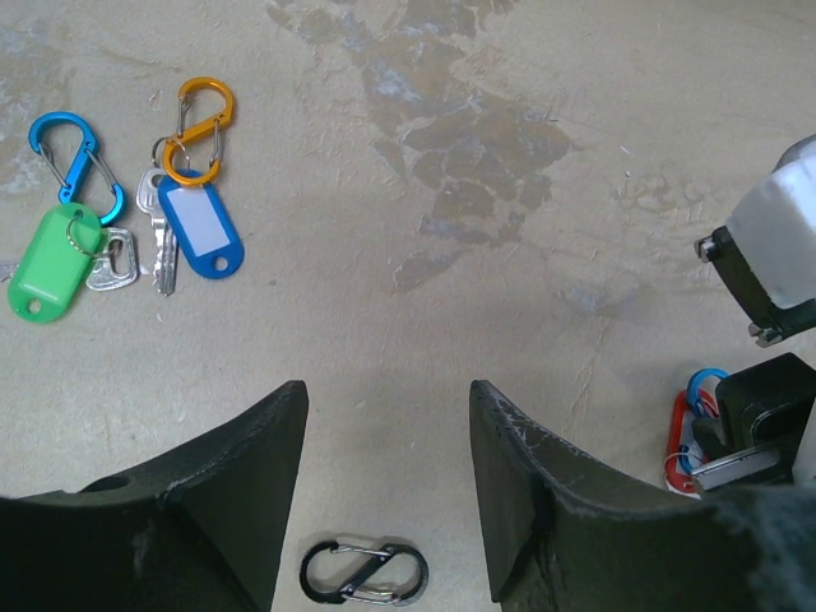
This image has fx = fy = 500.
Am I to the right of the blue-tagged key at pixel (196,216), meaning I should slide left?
yes
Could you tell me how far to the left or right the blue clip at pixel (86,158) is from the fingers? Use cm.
12.3 cm to the left
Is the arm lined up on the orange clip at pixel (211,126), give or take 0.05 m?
no
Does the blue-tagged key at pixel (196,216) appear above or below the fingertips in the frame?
above
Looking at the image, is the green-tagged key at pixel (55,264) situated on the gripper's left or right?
left
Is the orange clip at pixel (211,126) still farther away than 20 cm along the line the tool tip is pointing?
no
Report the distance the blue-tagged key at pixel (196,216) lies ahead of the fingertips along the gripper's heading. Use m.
0.085 m
